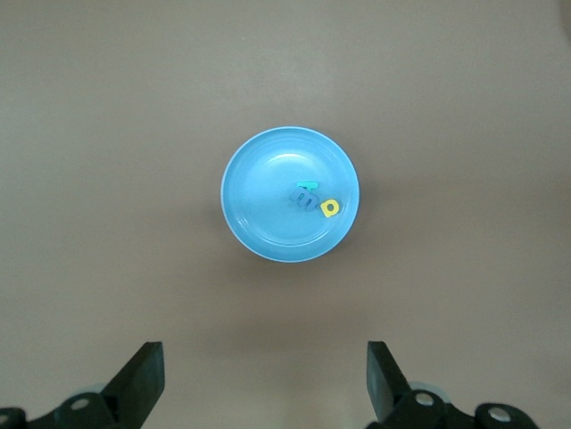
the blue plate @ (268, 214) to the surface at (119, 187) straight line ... 227 mm.
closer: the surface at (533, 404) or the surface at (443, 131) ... The surface at (443, 131).
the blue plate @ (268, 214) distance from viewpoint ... 516 mm.
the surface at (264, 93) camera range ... 484 mm.
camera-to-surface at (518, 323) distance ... 567 mm.
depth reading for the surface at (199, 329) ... 568 mm.
